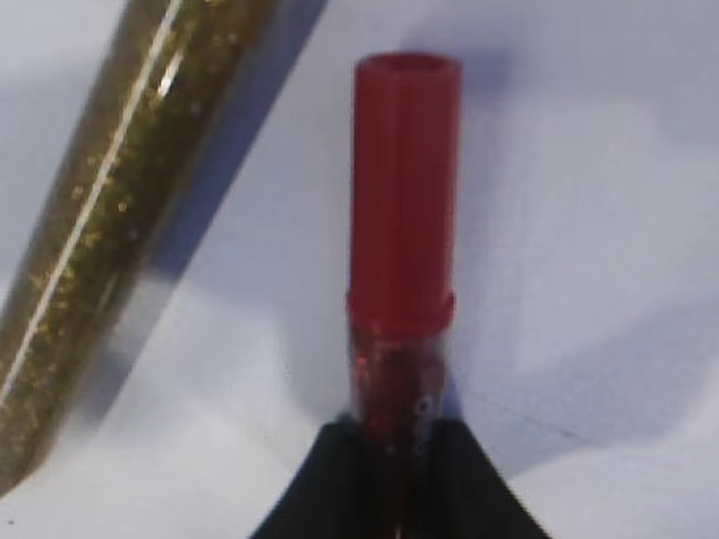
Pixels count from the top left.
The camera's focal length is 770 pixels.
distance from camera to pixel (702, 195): 0.10 m
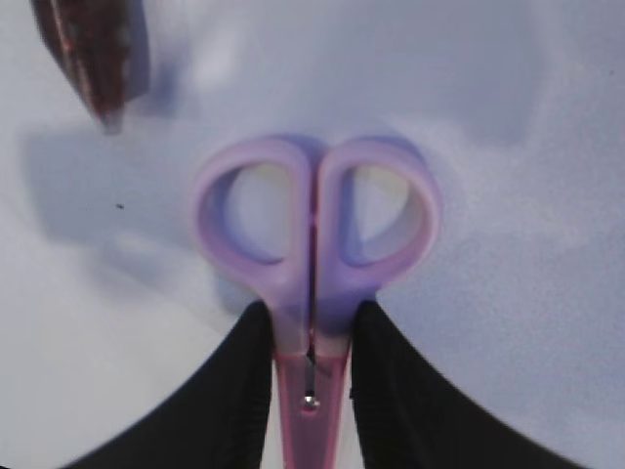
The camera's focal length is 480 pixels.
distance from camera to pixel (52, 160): 0.10 m
